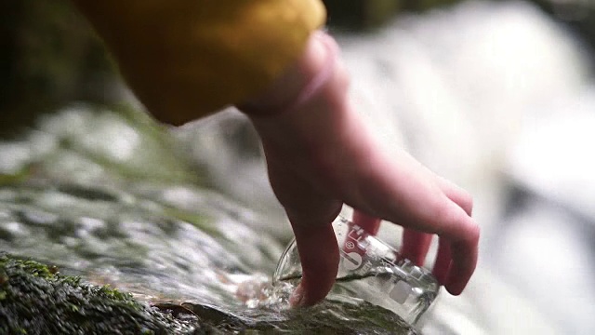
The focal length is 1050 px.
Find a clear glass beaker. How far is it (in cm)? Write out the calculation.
Location: (370, 272)
Opposite edges: (288, 246), (437, 294)
Size in the image = √((437 − 288)² + (294 − 246)²) = 157 px
Actual size ≈ 7.5 cm
Distance = focal length × actual size / size in the image = 1050 × 7.5 / 157 = 50.2 cm
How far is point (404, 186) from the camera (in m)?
0.402
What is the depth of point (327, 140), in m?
0.384
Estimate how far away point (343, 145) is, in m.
0.387
